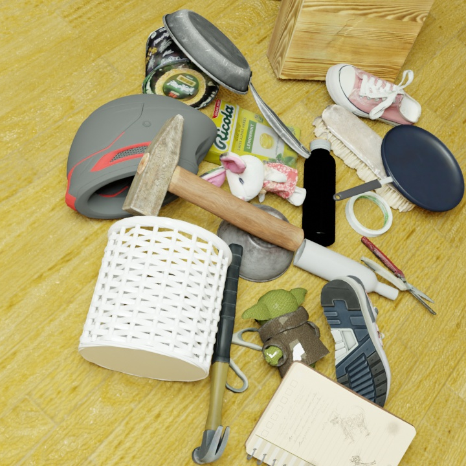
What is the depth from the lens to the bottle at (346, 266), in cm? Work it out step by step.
Edges: (297, 250), (397, 295)
Actual size parallel to the image plane ~ 19.8 cm
Size in pixels = sqrt((397 - 297)**2 + (295 - 250)**2) = 110 px
Focal length ~ 590 px
Depth = focal length * actual size / size in pixels = 590 * 19.8 / 110 = 106.2 cm
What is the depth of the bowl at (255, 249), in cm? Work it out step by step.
Edges: (253, 204), (287, 269)
Actual size parallel to the image plane ~ 12.7 cm
Size in pixels = sqrt((287 - 253)**2 + (269 - 204)**2) = 73 px
Depth = focal length * actual size / size in pixels = 590 * 12.7 / 73 = 102.6 cm
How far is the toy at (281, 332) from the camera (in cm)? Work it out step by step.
Edges: (233, 341), (308, 314)
Actual size parallel to the image plane ~ 13.0 cm
Size in pixels = sqrt((308 - 233)**2 + (341 - 314)**2) = 80 px
Depth = focal length * actual size / size in pixels = 590 * 13.0 / 80 = 95.9 cm
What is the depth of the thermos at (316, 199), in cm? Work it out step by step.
Edges: (320, 138), (318, 244)
Actual size parallel to the image plane ~ 19.9 cm
Size in pixels = sqrt((320 - 318)**2 + (244 - 138)**2) = 106 px
Depth = focal length * actual size / size in pixels = 590 * 19.9 / 106 = 110.8 cm
